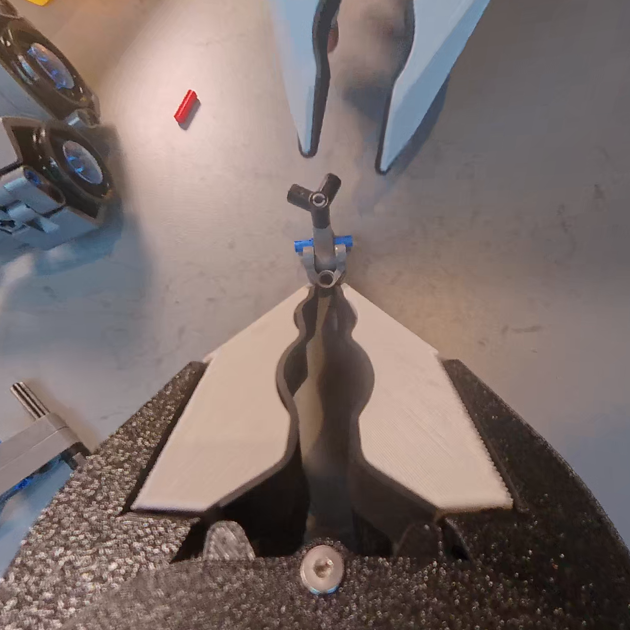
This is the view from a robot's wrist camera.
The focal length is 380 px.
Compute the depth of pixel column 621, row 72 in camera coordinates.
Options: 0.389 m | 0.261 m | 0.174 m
0.174 m
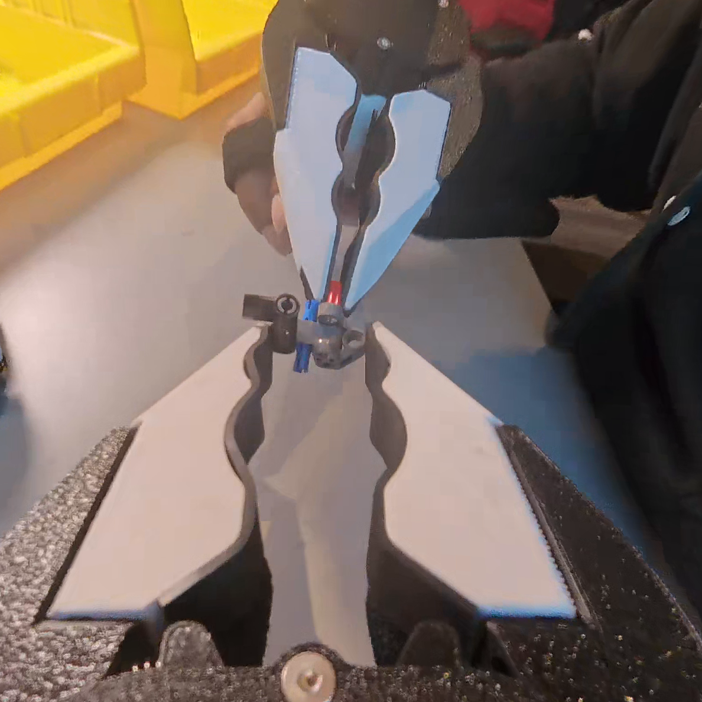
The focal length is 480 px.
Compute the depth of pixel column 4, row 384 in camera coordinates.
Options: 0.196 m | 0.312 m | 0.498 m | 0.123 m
0.196 m
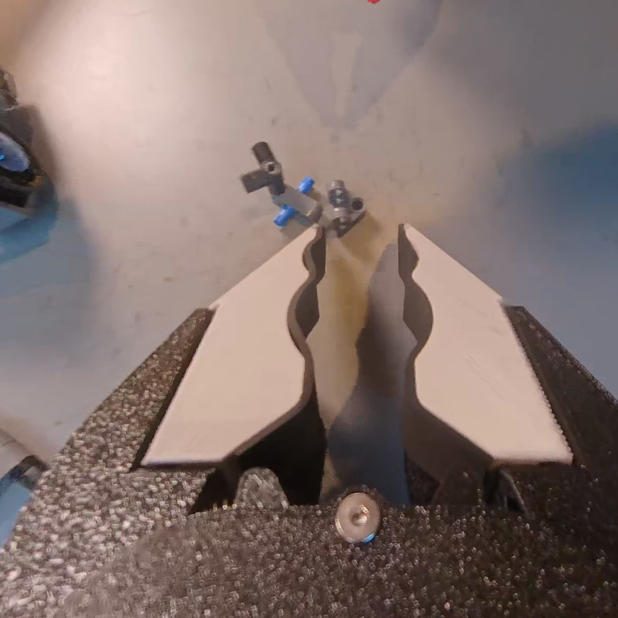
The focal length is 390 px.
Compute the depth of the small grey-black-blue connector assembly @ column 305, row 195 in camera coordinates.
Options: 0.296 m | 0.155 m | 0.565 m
0.155 m
